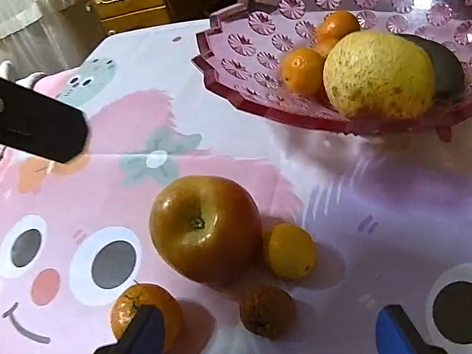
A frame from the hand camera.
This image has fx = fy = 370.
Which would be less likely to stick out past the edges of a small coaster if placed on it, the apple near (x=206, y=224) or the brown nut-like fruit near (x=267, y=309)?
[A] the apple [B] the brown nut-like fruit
B
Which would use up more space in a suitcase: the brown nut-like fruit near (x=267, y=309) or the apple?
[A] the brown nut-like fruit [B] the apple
B
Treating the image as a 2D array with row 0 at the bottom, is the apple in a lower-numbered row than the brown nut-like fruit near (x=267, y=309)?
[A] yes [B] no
B
